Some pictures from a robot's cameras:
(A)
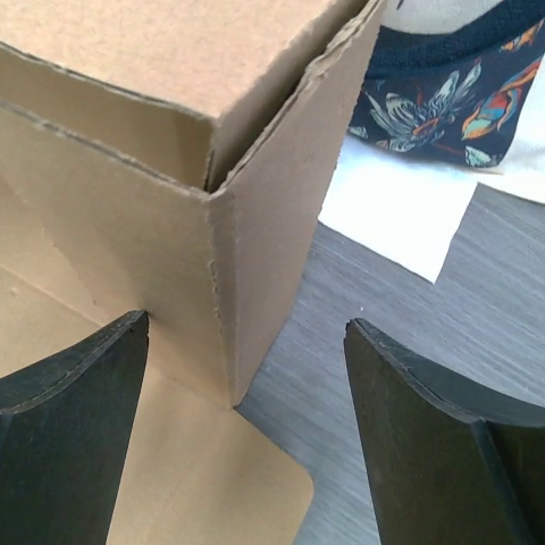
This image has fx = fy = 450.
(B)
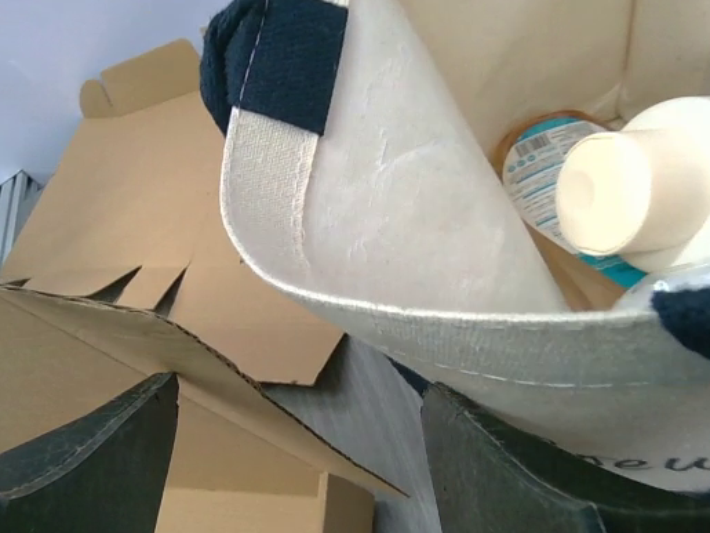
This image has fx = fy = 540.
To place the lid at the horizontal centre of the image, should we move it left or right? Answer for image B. left
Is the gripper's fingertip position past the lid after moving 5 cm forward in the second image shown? no
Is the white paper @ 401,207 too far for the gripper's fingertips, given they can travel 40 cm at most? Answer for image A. no
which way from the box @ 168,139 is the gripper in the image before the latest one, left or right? right
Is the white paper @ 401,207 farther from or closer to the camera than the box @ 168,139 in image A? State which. farther
